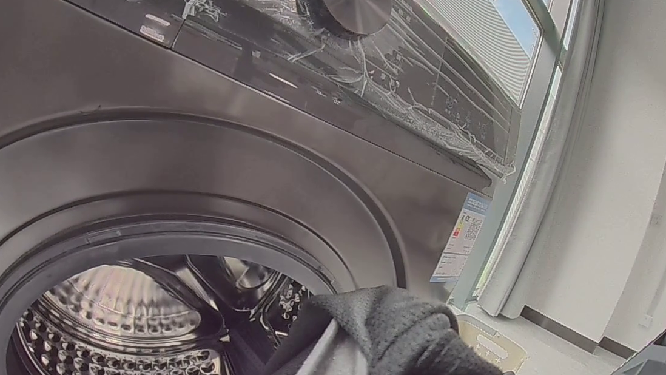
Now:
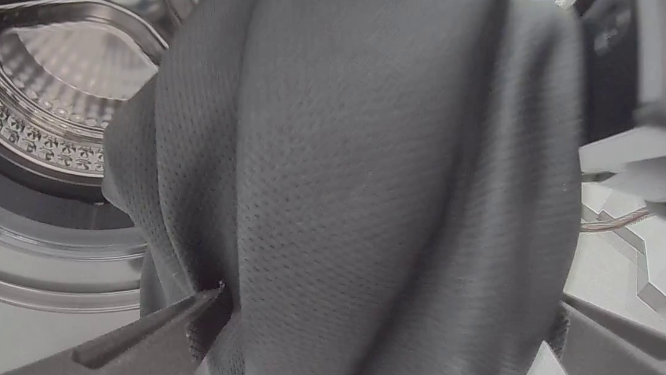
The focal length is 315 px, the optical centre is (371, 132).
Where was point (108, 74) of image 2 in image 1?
[134, 299]
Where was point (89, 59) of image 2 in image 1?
[118, 288]
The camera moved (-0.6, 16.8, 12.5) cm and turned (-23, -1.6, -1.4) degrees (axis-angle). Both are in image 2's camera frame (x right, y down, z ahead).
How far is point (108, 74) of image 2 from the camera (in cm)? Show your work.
Match in image 1: (134, 299)
Lens distortion: too large to triangulate
Estimated depth ≈ 36.7 cm
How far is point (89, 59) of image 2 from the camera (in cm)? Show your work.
Match in image 1: (118, 288)
Lens distortion: too large to triangulate
Estimated depth ≈ 33.9 cm
